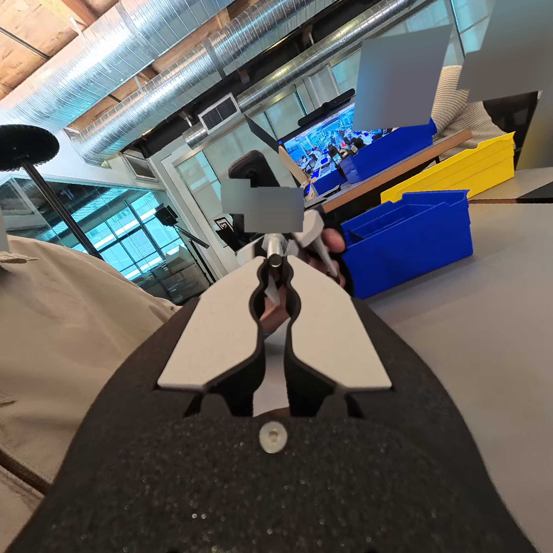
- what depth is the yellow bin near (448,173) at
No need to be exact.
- approx. 57 centimeters
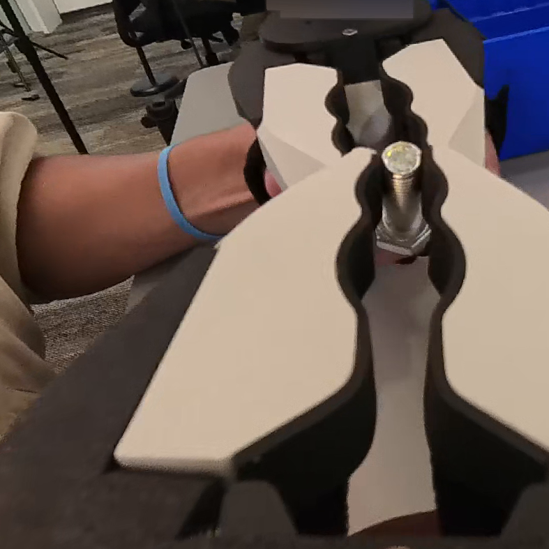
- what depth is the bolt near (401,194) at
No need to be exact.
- approx. 12 centimeters
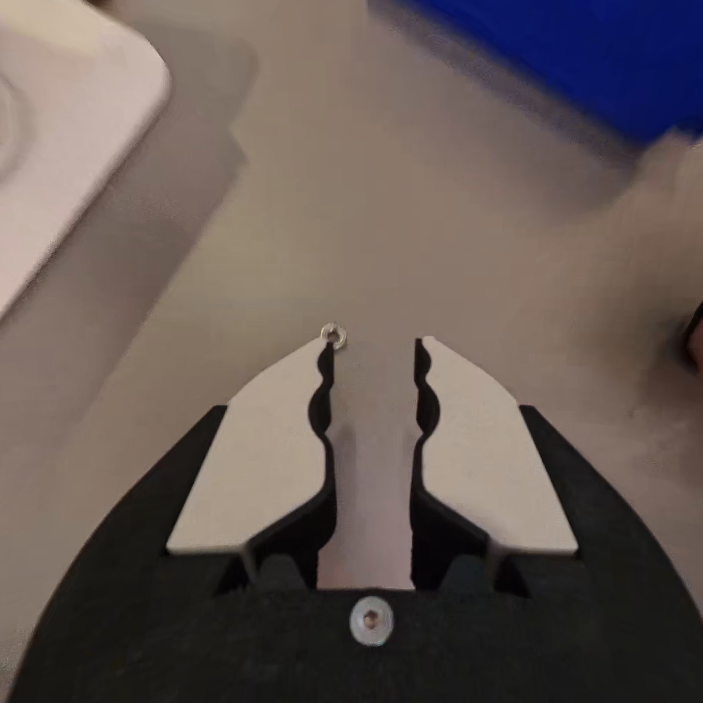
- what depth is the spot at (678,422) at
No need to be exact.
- approx. 26 centimeters
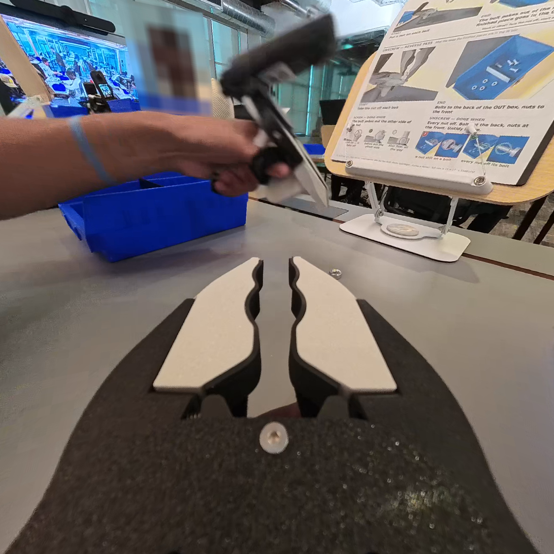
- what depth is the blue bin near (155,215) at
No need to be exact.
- approx. 37 centimeters
